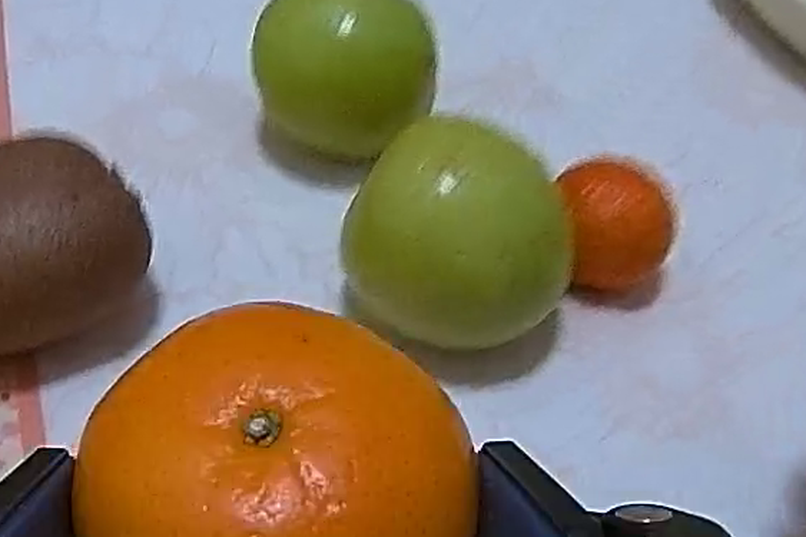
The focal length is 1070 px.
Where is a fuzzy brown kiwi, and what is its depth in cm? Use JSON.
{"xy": [17, 242], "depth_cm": 23.5}
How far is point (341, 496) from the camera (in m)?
0.128
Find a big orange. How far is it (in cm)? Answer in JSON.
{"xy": [275, 493], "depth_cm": 12.8}
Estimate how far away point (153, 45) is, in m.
0.341
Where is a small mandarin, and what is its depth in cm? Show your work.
Position in the image: (616, 221)
Opposite edges: (609, 155), (631, 294)
Size in pixels = √((631 - 609)² + (294 - 155)²) = 141 px
Real size ≈ 3.7 cm
Depth = focal length · real size / size in pixels = 1070 · 3.7 / 141 = 28.1 cm
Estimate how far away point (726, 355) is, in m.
0.266
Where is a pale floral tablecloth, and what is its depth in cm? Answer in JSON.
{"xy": [780, 146], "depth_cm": 32.9}
